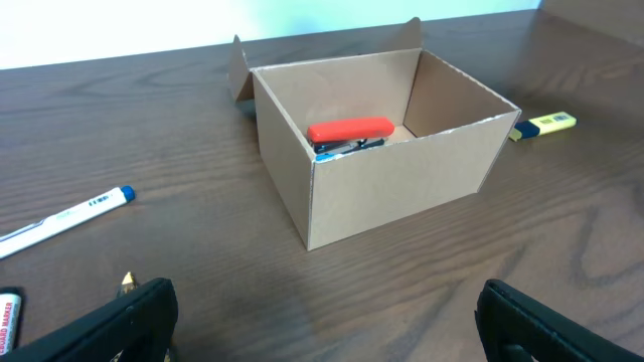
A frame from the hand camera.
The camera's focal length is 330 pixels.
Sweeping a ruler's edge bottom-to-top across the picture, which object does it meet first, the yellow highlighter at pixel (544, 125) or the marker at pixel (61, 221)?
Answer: the marker
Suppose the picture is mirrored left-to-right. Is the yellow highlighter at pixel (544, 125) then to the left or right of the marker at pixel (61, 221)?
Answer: left
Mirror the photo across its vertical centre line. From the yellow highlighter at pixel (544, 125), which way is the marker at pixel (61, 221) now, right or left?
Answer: right
